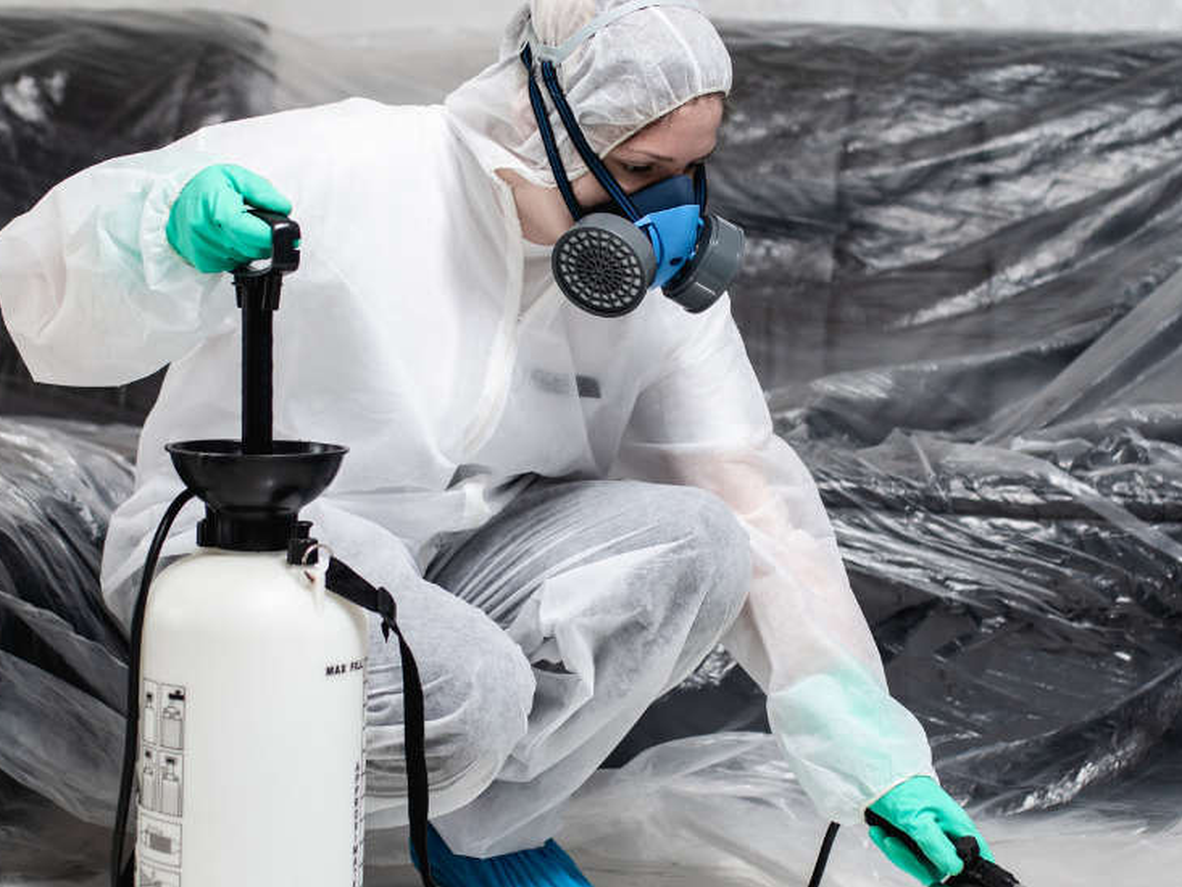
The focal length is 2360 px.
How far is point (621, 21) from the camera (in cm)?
195.4
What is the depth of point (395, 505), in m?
2.027
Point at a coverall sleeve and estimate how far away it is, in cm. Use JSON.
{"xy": [782, 579], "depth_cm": 207.0}
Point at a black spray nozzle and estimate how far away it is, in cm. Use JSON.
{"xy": [1000, 879], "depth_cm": 187.0}
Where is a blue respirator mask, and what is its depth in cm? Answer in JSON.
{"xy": [631, 221], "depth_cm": 195.8}
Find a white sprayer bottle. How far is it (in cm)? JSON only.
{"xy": [247, 752], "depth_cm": 170.1}
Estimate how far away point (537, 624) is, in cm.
200.4
